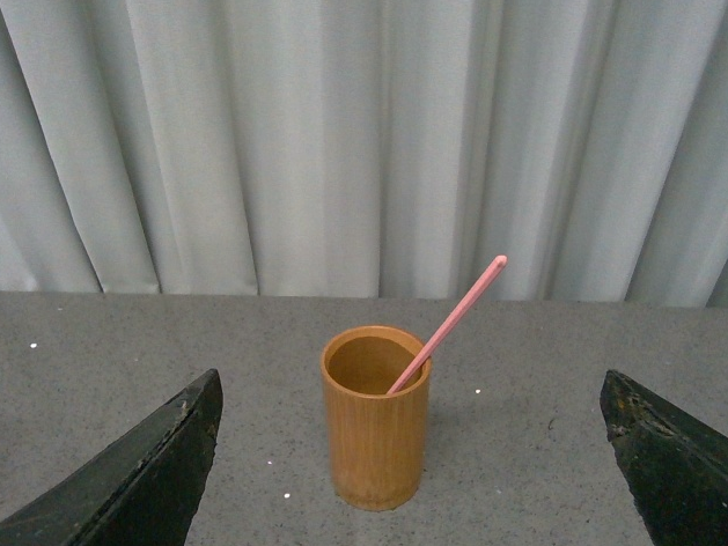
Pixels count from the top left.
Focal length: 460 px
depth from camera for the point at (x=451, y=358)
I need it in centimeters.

It's about 53.8 cm away.

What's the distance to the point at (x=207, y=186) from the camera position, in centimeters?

That's 56.4 cm.

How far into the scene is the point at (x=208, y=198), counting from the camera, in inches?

It's about 22.5 in away.

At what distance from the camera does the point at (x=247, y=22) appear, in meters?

The point at (x=247, y=22) sits about 0.504 m away.

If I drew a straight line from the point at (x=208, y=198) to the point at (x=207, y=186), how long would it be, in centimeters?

Close to 1.5 cm.

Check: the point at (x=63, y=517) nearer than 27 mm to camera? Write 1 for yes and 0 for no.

0

